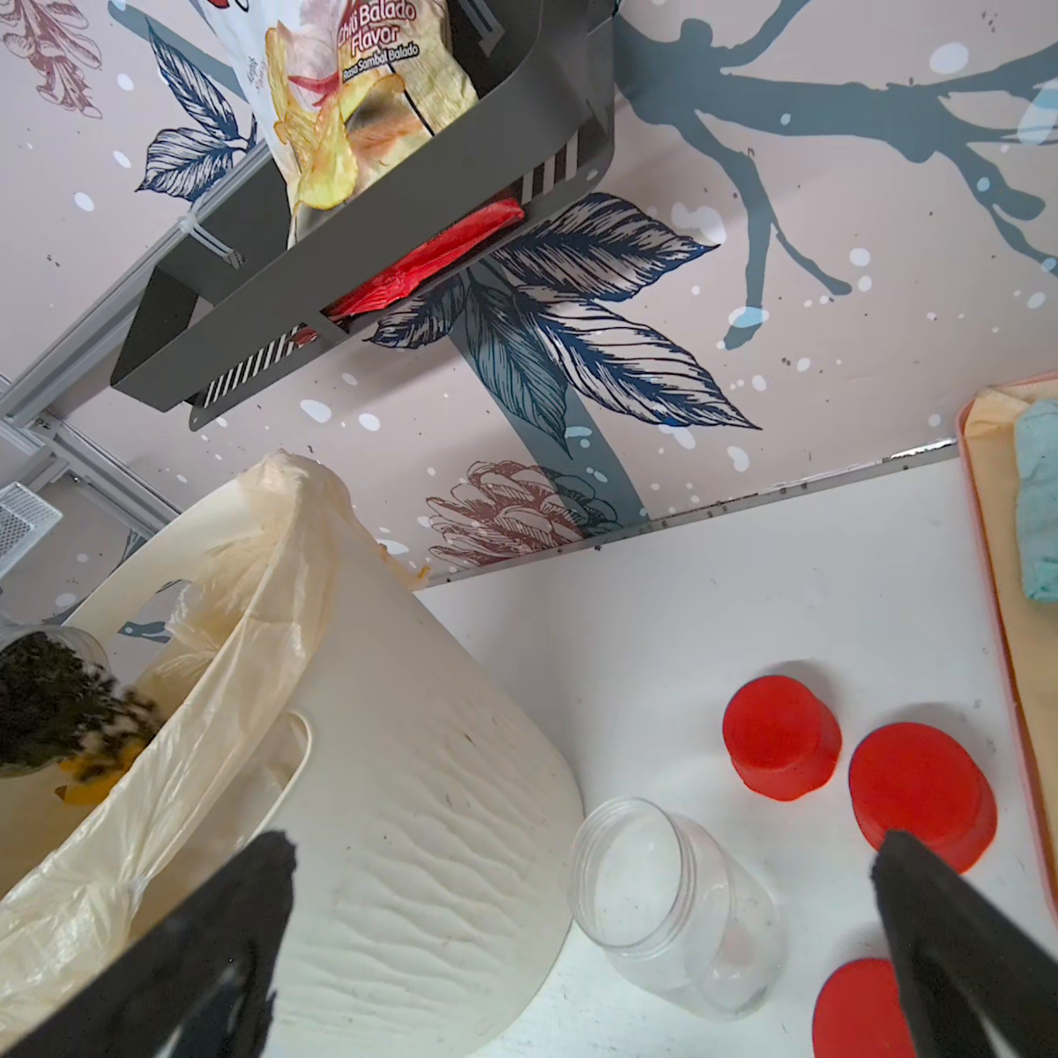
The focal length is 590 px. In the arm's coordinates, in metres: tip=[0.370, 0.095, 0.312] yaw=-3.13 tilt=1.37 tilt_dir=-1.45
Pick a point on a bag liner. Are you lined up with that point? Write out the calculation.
Bag liner: pixel (242, 642)
Spot straight below the gripper: below the picture
Error right in the picture ≈ -0.154 m
Error up in the picture ≈ 0.108 m
Picture right, in the arm's axes = (cos(yaw), sin(yaw)) = (cos(-3.13), sin(-3.13)) = (-1.000, -0.012)
Picture up, in the arm's axes = (-sin(yaw), cos(yaw)) = (0.012, -1.000)
Move = error right · picture right + error up · picture up = -0.154 · (-1.000, -0.012) + 0.108 · (0.012, -1.000) = (0.155, -0.106) m
Target = tip + move = (0.370, 0.095) + (0.155, -0.106) = (0.525, -0.011) m
Length of the move = √(0.155² + (-0.106)²) = 0.188 m
Lined up (within 0.02 m)? 0.188 ≥ 0.02, so no
